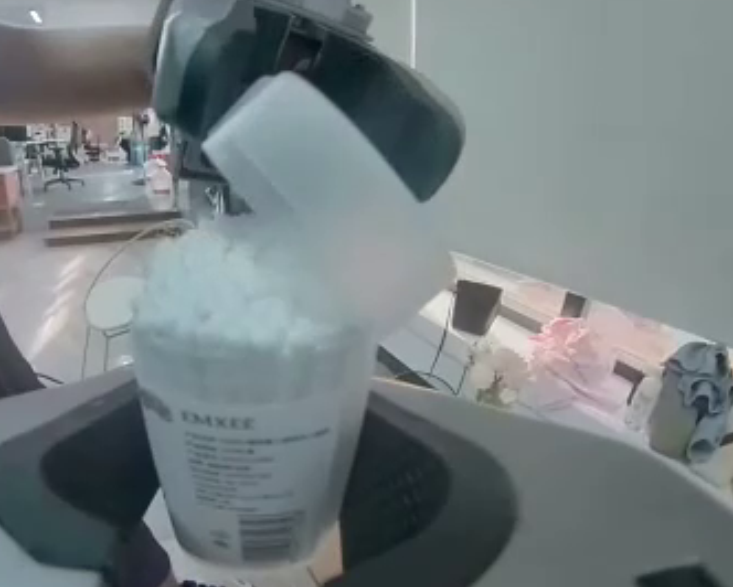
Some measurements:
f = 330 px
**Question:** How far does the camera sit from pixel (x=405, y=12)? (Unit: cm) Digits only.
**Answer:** 131.9

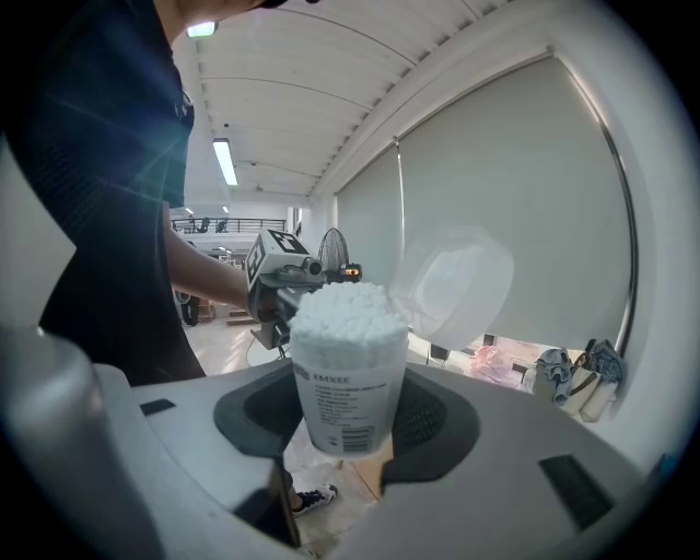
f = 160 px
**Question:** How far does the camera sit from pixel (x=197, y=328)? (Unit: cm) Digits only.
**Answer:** 231.7

